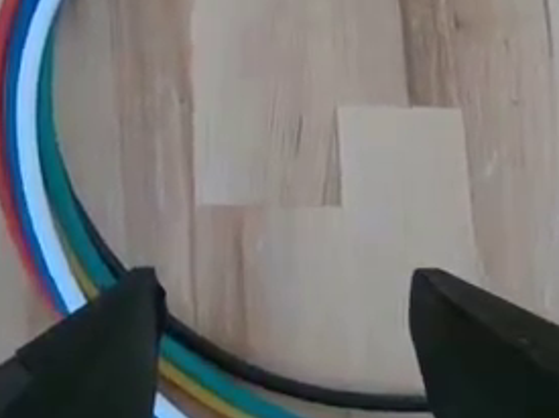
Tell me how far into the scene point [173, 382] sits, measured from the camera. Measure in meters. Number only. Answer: 0.172
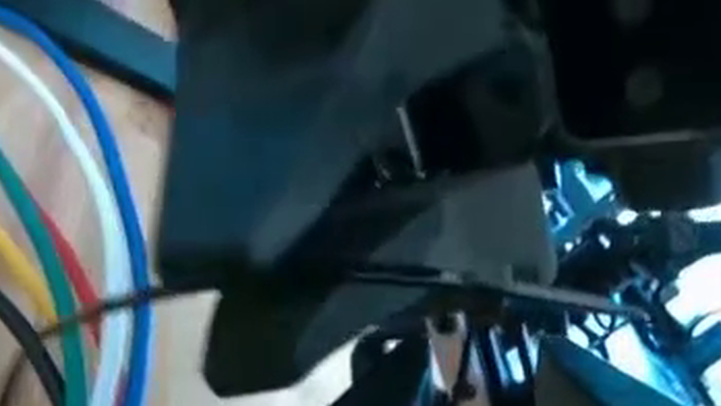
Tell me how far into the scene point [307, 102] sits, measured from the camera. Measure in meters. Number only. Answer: 0.094
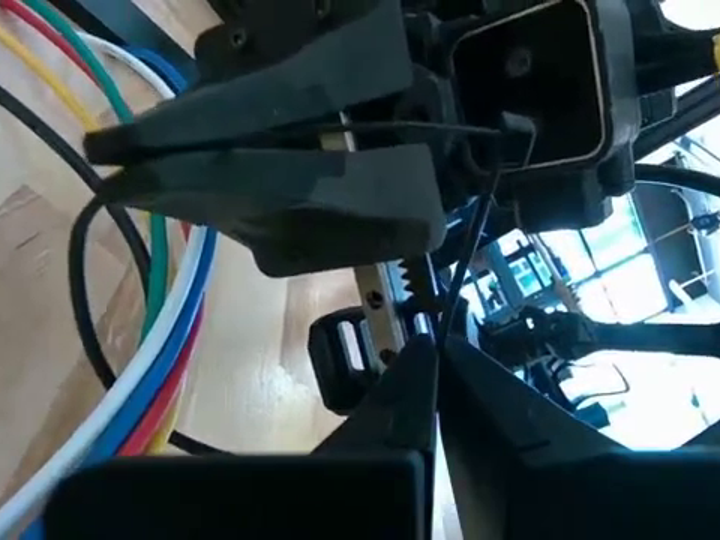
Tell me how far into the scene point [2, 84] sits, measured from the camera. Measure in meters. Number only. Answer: 0.192
